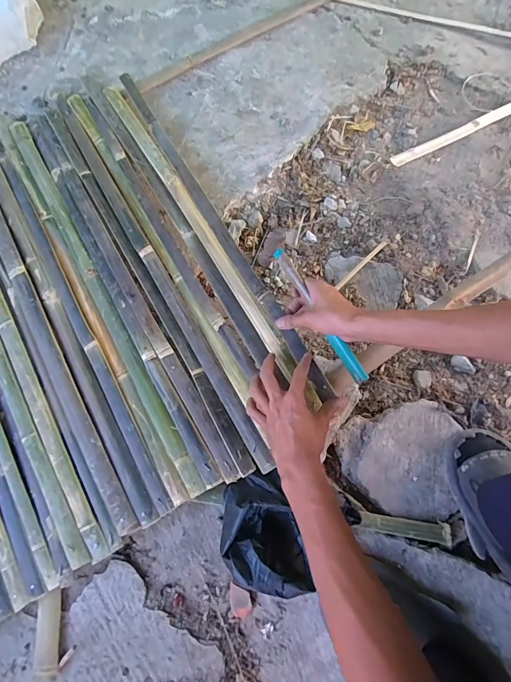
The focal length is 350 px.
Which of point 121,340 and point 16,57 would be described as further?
point 16,57

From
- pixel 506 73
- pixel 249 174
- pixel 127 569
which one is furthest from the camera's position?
pixel 506 73

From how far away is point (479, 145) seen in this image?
32.44 inches

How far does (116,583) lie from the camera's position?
565 mm

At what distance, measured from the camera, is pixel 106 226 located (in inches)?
27.21

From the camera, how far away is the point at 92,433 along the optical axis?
1.905 ft

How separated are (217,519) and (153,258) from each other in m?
0.481

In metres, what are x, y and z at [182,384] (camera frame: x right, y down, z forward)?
(-0.123, 0.073, 0.589)

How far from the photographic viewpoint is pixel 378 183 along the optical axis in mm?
797

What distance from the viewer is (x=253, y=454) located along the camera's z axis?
1.819 ft

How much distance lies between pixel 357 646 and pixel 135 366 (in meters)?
0.488

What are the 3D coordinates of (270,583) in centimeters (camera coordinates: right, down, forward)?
(2.1, 33.4, 48.0)

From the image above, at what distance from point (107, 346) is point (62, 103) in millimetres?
618

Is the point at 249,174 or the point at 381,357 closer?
the point at 381,357

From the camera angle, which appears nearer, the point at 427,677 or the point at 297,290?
the point at 427,677

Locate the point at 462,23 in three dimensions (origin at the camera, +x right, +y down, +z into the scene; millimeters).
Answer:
(549, -841, 926)

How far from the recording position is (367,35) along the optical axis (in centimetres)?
90.8

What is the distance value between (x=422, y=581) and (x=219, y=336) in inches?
19.54

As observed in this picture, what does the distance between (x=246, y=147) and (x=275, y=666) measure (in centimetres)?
97.6

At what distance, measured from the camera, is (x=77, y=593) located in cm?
56.5

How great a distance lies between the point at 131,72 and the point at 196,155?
336 millimetres

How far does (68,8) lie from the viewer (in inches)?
37.70

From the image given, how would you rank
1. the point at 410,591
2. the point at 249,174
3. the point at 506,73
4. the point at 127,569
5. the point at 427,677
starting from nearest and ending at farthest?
the point at 427,677 → the point at 410,591 → the point at 127,569 → the point at 249,174 → the point at 506,73
